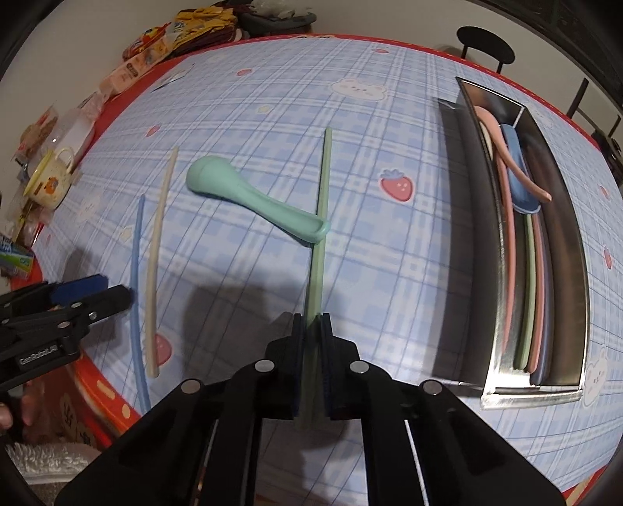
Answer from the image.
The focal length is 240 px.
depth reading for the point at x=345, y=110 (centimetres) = 20.0
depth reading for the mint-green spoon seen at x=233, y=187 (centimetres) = 16.2
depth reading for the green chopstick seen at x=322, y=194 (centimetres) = 16.2
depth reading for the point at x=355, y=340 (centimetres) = 12.4
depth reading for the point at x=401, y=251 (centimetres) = 14.1
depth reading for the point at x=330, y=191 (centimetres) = 16.3
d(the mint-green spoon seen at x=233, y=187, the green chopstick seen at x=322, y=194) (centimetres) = 6.5
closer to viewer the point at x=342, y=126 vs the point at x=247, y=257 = point at x=247, y=257
